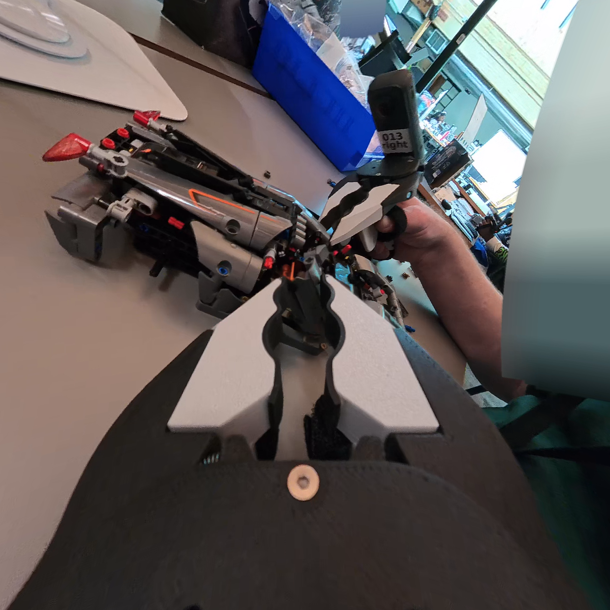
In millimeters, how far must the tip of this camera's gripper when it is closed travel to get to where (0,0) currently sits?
325

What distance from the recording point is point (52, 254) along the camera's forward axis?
0.138m

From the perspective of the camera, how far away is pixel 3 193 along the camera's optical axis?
139 mm

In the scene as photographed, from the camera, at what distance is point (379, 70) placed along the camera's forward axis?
1.964 m

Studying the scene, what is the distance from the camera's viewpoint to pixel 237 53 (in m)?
0.472

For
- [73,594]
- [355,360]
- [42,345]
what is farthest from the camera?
[42,345]

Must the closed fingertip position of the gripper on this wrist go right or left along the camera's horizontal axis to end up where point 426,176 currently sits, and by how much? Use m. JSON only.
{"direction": "right", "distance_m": 0.850}

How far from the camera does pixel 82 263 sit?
145 millimetres

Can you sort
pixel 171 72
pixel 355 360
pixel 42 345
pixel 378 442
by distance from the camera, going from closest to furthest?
pixel 378 442, pixel 355 360, pixel 42 345, pixel 171 72

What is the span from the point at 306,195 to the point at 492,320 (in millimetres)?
312

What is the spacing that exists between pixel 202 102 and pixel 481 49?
6.842 metres

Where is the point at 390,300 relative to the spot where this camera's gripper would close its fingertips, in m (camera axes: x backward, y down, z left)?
(-0.117, 0.011, -0.090)

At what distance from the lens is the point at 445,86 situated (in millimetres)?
4974

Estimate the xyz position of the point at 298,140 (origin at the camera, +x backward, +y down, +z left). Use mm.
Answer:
(-460, -295, 12)

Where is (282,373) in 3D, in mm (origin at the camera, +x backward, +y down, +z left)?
(-184, 49, 16)

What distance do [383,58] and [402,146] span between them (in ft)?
7.540

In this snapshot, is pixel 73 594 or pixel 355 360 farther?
pixel 355 360

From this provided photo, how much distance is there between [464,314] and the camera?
366mm

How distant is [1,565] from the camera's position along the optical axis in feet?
0.272

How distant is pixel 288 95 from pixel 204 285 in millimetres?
506

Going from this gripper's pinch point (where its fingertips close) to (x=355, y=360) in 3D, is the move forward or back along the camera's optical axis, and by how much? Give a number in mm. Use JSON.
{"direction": "back", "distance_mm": 71}

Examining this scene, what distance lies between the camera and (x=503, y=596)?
3.7 cm

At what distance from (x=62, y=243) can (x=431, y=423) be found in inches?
7.37

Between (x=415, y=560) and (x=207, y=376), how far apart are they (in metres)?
0.061

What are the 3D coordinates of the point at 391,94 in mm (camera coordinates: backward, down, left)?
(-255, -209, -86)

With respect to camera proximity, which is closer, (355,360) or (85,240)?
(355,360)

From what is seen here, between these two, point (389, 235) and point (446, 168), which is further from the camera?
point (446, 168)
